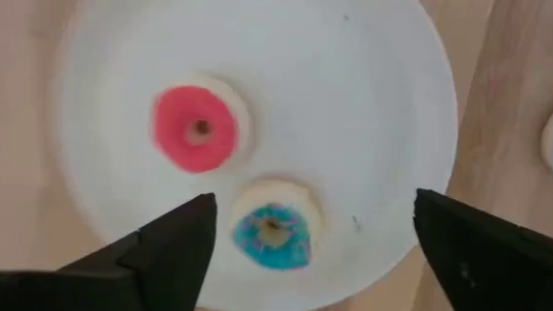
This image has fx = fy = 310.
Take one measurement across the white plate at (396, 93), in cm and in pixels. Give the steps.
True span ≈ 22.2 cm
Edge pixels: (58, 141), (456, 141)
Span in pixels = 456 - 58 = 398 px
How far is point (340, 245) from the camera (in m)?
0.17
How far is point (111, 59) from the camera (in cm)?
16.1
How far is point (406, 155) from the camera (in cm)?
15.5
